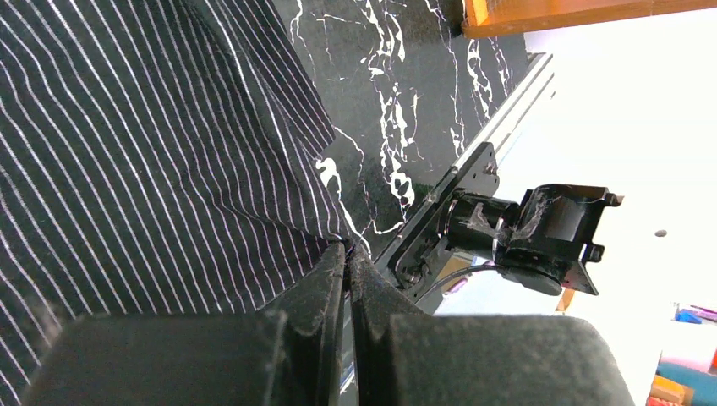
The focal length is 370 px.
Tell me the distance from the camera to point (208,227). In centimeters, please.
~20.5 centimetres
Along the viewing direction, how far away is the striped cloth at (169,152), in centimeters?
~18.5 centimetres
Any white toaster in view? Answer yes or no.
No
